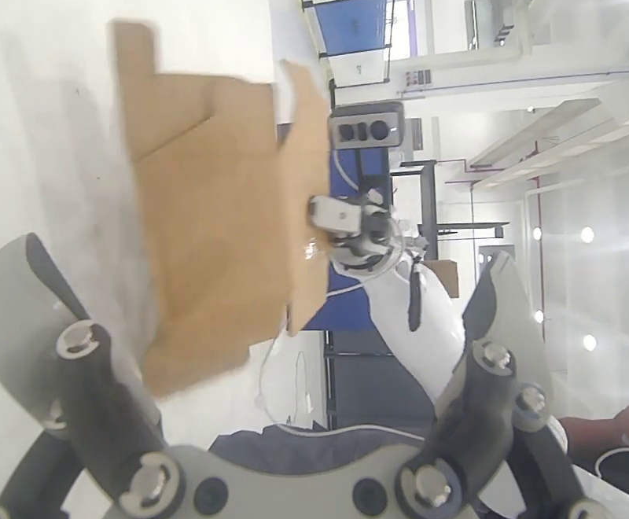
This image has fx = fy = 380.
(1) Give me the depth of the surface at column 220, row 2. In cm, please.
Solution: 39.4 centimeters
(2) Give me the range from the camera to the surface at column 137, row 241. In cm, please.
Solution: 24.6 centimeters
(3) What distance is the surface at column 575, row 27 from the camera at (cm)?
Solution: 505.6 centimeters
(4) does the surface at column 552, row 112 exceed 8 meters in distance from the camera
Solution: no
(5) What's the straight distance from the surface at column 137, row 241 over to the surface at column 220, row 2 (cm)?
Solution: 31.3 centimeters
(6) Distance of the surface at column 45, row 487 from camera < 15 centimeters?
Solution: yes
